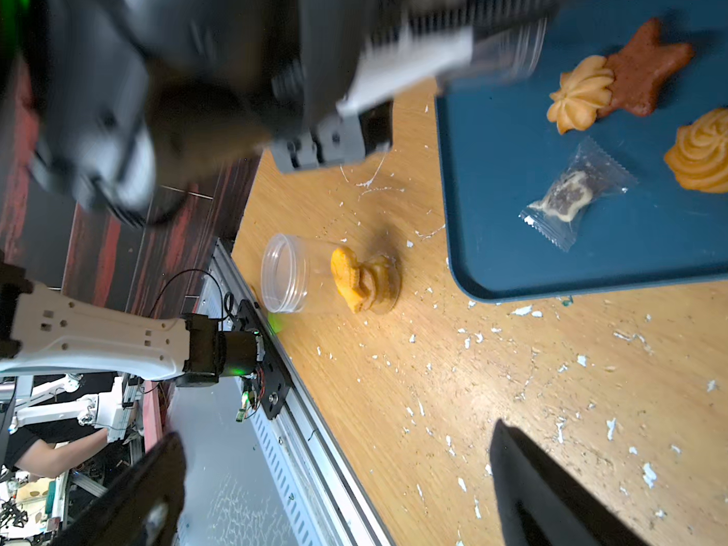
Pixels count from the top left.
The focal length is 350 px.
### To make more packing room between the gripper and the brown star located at (x=647, y=62), which direction should the brown star located at (x=647, y=62) be pushed, as seen from the camera, left or right?
right

### If the image were flipped top to bottom before planning, on which side, left or right, would the brown star located at (x=647, y=62) appear?
right

### Suppose a toy car drives from the small packet located at (x=595, y=177) straight to the photo's right side. Does it have to cross the middle of the photo?
no

### Swinging the camera left or right: which one points it more at the swirl located at (x=581, y=97)?
right

